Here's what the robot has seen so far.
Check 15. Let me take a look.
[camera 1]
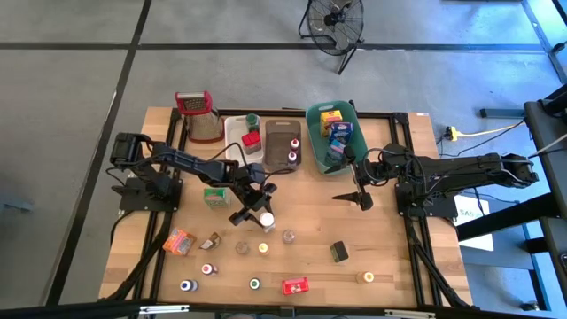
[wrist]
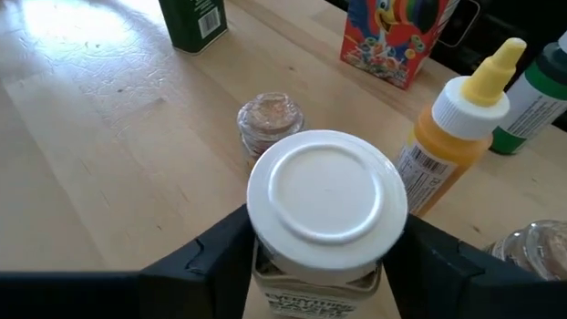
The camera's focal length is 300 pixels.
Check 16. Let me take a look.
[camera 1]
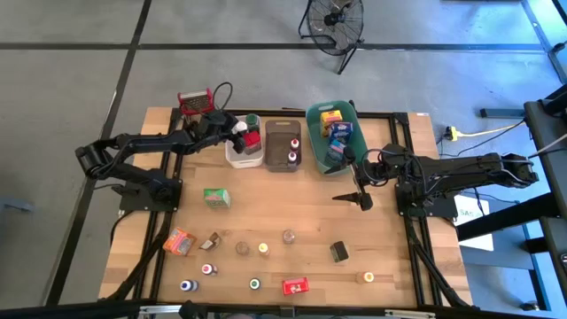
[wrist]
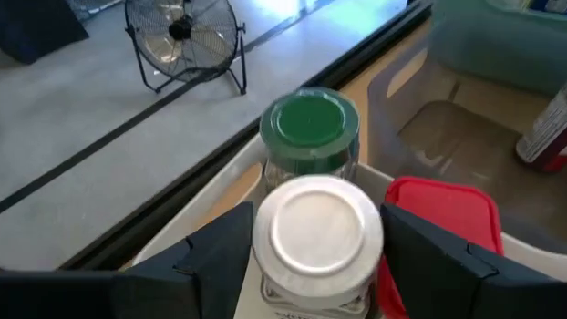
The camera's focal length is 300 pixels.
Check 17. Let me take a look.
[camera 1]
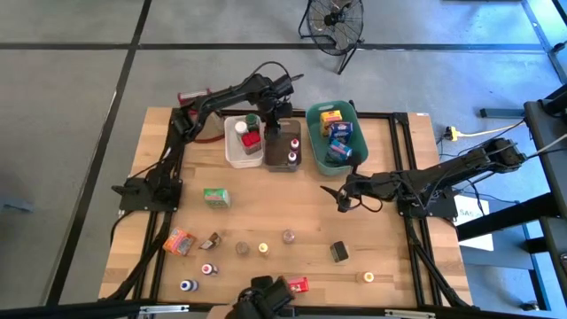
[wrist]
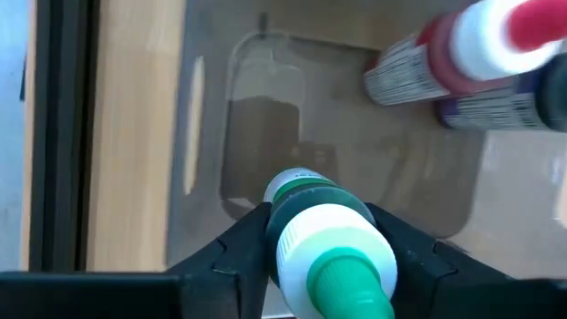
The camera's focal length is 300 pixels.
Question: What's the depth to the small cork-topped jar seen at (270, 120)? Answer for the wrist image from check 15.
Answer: 16.5 centimetres

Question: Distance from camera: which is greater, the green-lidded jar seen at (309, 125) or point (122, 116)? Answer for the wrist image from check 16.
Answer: Point (122, 116)

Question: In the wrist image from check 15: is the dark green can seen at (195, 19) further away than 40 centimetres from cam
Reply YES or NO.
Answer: NO

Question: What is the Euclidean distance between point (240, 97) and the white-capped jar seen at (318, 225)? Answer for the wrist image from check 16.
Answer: 156.8 centimetres

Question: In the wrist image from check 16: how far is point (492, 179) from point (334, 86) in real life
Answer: 16.1 centimetres

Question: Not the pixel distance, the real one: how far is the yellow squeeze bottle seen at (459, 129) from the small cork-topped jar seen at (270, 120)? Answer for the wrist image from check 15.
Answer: 9.3 centimetres

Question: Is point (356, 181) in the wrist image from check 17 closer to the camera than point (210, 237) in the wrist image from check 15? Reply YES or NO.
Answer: NO

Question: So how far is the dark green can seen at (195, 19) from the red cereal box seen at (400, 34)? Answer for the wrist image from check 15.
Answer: 17.9 centimetres

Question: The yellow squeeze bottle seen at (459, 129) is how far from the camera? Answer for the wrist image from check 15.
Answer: 12.6 centimetres

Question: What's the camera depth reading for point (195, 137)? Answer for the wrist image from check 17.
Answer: 18.1 centimetres

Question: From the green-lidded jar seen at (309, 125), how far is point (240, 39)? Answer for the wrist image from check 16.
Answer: 148.0 centimetres

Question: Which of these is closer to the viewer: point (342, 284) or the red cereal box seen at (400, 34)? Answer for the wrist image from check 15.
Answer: Point (342, 284)

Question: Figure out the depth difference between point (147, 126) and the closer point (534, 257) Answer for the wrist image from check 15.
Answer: 10.6 centimetres

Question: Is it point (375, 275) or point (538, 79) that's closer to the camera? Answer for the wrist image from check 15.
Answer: Point (375, 275)

